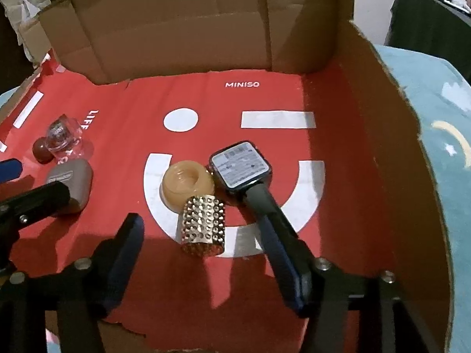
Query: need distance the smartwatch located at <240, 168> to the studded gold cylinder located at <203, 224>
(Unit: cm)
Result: 4.3 centimetres
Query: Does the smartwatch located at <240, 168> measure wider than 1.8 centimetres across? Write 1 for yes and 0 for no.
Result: 1
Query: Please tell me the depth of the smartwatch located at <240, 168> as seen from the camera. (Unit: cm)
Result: 14.9 centimetres
